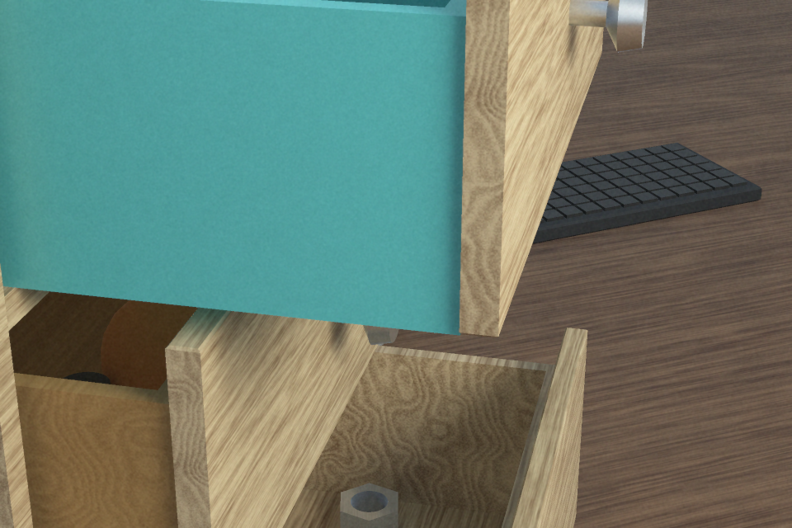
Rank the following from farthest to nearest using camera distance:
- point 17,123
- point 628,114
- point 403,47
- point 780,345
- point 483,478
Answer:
1. point 628,114
2. point 780,345
3. point 483,478
4. point 17,123
5. point 403,47

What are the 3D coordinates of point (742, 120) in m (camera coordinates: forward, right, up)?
(1.493, 0.359, 0.148)

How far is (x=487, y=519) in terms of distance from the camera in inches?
32.20

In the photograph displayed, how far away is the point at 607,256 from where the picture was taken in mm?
1183

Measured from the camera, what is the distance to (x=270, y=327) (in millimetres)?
535

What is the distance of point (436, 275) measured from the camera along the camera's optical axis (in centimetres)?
43.3

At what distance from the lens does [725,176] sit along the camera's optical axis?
1303 millimetres

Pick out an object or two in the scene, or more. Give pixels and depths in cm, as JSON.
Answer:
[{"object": "nut", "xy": [369, 507], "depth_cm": 81.8}]

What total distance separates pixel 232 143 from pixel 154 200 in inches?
1.32

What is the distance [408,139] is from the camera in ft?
1.369

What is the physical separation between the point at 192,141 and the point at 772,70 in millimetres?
1329

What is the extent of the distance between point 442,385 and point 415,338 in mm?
256

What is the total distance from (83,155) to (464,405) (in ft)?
1.293

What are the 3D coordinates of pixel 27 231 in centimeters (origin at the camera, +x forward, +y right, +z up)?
(46.0, -11.7, 1.0)

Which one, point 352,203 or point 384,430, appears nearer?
point 352,203

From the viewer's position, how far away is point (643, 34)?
0.540m

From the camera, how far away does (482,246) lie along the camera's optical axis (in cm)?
42.4

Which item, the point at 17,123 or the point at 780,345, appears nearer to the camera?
the point at 17,123
